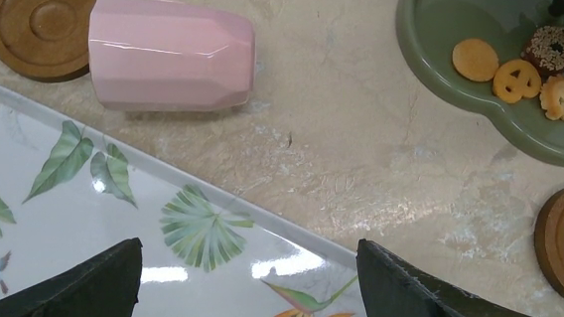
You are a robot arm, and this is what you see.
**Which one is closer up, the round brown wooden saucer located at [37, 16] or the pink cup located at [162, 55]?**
the pink cup

